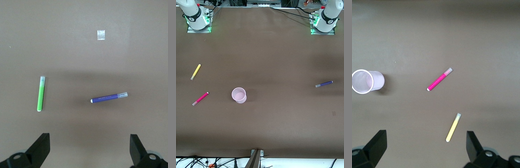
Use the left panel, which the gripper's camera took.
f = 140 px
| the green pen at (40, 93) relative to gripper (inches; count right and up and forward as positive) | (-8.0, +0.1, +12.9) |
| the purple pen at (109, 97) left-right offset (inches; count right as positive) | +1.8 |
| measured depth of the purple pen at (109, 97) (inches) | 19.2 |
